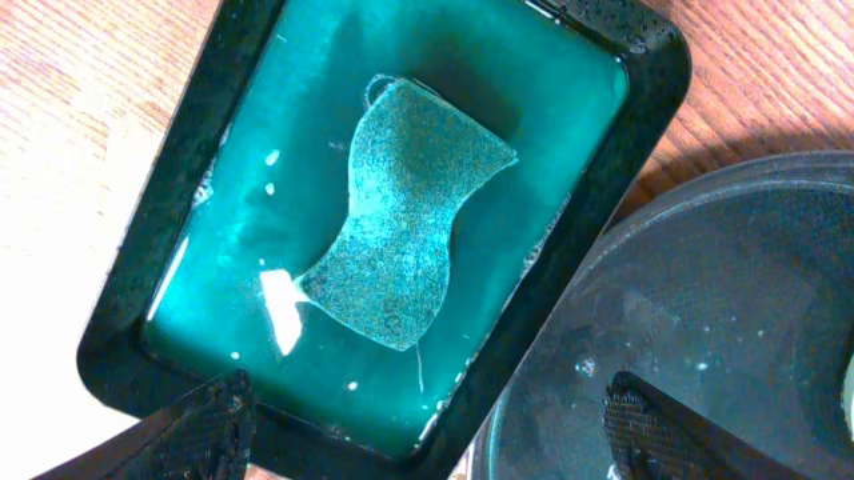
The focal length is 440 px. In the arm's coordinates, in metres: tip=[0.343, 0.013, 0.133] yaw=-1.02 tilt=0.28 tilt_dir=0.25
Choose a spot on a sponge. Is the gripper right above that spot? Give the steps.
Sponge: at (400, 228)
Spot straight below the gripper: (407, 254)
Gap right in the image ≈ -0.003 m
Gap up in the image ≈ 0.014 m
Image right, in the arm's axes = (cos(yaw), sin(yaw)) = (cos(-1.02), sin(-1.02)) = (0.523, -0.852)
Image up, in the arm's axes = (-sin(yaw), cos(yaw)) = (0.852, 0.523)
Move = gap right × image right + gap up × image up = -0.003 × (0.523, -0.852) + 0.014 × (0.852, 0.523) = (0.010, 0.010) m
Goal = tip + move = (0.343, 0.013) + (0.010, 0.010) = (0.353, 0.023) m
Length of the move = √(0.010² + 0.010²) = 0.014 m
Lined up (within 0.02 m)? 0.014 < 0.02, so yes
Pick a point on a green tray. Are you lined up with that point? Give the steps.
Green tray: at (174, 228)
Spot straight below the gripper: (407, 254)
Gap right in the image ≈ -0.116 m
Gap up in the image ≈ 0.015 m
Image right, in the arm's axes = (cos(yaw), sin(yaw)) = (cos(-1.02), sin(-1.02)) = (0.523, -0.852)
Image up, in the arm's axes = (-sin(yaw), cos(yaw)) = (0.852, 0.523)
Move = gap right × image right + gap up × image up = -0.116 × (0.523, -0.852) + 0.015 × (0.852, 0.523) = (-0.048, 0.107) m
Goal = tip + move = (0.343, 0.013) + (-0.048, 0.107) = (0.295, 0.120) m
Length of the move = √((-0.048)² + 0.107²) = 0.117 m
Lined up (within 0.02 m)? 0.117 ≥ 0.02, so no
